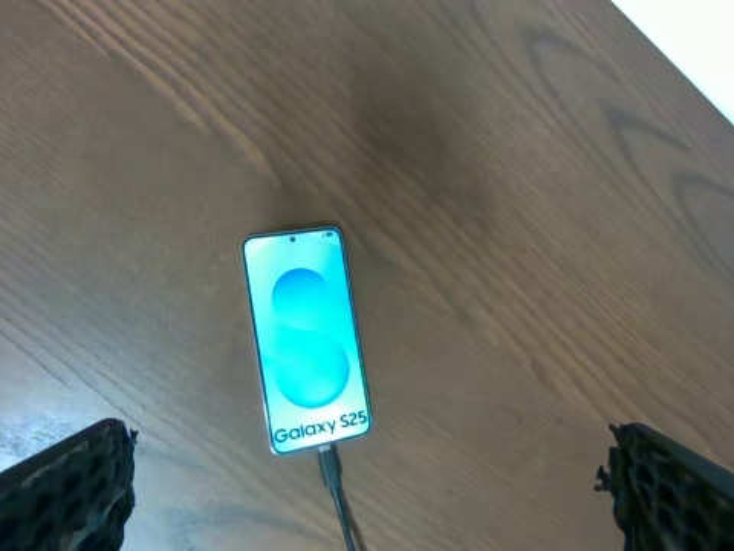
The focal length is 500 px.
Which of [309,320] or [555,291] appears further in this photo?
[555,291]

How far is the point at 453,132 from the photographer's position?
1.309ft

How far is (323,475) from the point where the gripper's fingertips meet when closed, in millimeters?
265

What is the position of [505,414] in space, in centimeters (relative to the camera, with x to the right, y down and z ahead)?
(10.9, 10.9, 38.8)

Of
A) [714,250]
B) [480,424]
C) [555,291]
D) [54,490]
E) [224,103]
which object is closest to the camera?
[54,490]

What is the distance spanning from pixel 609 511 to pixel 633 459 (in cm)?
38.7

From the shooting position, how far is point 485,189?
1.323ft

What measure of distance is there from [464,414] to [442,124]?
0.227 meters

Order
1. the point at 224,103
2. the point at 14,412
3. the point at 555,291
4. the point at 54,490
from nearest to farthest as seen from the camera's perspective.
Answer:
the point at 54,490 → the point at 14,412 → the point at 224,103 → the point at 555,291

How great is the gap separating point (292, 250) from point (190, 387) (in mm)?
111

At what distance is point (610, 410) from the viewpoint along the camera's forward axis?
42.1cm

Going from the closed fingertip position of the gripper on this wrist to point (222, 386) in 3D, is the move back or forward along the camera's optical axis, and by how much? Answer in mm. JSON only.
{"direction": "forward", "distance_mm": 229}

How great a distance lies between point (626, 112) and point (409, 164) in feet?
0.769

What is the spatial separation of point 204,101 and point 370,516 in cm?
30.9

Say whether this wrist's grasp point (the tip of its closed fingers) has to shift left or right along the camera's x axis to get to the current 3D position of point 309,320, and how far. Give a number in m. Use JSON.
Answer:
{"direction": "left", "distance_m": 0.039}

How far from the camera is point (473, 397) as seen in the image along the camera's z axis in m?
0.381

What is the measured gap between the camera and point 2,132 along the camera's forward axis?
0.298 m

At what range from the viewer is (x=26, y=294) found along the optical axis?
0.294 m

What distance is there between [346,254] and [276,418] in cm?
12.3

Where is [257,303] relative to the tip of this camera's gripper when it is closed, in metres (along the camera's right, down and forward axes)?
(-0.072, -0.015, 0.234)

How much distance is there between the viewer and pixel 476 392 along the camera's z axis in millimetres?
382

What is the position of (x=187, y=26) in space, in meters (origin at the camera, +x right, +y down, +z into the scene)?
(-0.123, -0.171, 0.340)

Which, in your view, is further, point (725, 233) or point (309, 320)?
point (725, 233)

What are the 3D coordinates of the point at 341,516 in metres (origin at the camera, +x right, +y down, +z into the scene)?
(-0.017, 0.165, 0.339)

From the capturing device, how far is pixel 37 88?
0.307 meters

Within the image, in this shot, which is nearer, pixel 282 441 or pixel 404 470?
pixel 282 441

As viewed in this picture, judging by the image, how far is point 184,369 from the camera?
0.318 m
